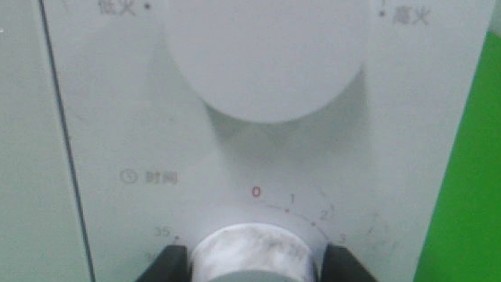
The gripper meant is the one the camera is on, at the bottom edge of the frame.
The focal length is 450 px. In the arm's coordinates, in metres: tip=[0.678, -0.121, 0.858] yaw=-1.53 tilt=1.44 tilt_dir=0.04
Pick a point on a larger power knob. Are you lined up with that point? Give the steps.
Larger power knob: at (267, 30)
Spot straight below the gripper: (254, 278)
Error right in the picture: about -0.002 m
Error up in the picture: about -0.010 m, ignoring height (the point only appears above the landing spot because of the viewpoint)
Picture right, in the arm's axes = (cos(yaw), sin(yaw)) = (cos(-1.53), sin(-1.53)) = (0.041, -0.999)
Picture up, in the arm's axes = (-sin(yaw), cos(yaw)) = (0.999, 0.041)
Move = error right * picture right + error up * picture up = -0.002 * (0.041, -0.999) + (-0.010) * (0.999, 0.041) = (-0.010, 0.002) m
Target = tip + move = (0.678, -0.121) + (-0.010, 0.002) = (0.668, -0.119) m
Length of the move = sqrt((-0.010)^2 + 0.002^2) = 0.010 m
Lined up (within 0.02 m)? 0.010 < 0.02, so yes
